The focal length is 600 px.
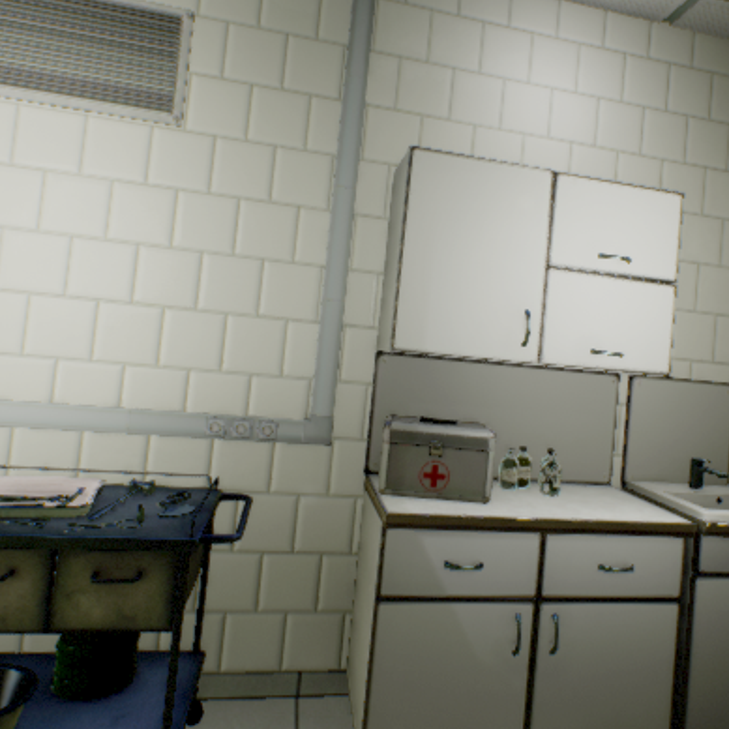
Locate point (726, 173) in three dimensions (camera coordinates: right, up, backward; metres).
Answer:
(1.88, 0.99, -2.86)

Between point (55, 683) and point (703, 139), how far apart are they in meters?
3.59

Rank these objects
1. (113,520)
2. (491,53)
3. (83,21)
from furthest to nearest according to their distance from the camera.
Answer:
(491,53) → (83,21) → (113,520)

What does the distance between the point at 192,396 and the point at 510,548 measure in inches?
56.3

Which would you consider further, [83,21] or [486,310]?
[83,21]

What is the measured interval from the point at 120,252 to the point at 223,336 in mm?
533

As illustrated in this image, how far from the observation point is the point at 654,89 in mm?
2799

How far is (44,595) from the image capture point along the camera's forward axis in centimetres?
186

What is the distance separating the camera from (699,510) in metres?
2.28

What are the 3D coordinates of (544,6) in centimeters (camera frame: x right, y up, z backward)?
(88, 174, -272)

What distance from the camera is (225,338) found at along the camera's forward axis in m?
2.63

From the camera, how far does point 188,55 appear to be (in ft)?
8.39

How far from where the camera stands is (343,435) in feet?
8.87

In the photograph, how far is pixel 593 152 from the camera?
2.78 meters

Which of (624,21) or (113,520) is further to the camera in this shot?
(624,21)

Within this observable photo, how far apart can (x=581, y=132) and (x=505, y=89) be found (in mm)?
434

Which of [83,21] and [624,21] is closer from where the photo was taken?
[83,21]

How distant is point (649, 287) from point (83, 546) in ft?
7.30

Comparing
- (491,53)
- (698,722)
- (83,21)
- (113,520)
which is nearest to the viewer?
(113,520)

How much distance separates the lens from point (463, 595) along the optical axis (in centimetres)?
219

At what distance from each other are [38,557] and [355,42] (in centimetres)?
228

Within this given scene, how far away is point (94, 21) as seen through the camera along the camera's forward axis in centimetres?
252

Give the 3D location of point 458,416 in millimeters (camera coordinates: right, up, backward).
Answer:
(446, -235, -2753)
